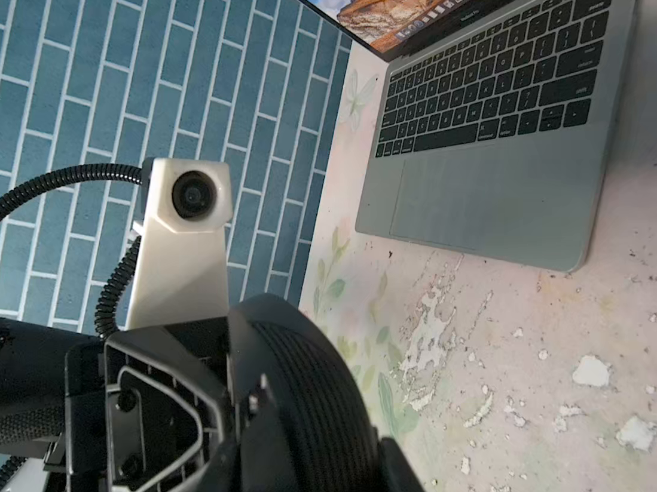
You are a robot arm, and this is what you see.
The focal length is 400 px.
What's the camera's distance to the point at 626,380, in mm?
246 millimetres
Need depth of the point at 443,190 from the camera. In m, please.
0.397 metres
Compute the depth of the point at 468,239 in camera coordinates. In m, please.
0.360 metres
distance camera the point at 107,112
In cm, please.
58.1 centimetres
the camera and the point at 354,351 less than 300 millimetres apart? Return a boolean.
false
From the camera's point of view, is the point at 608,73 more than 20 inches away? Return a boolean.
false
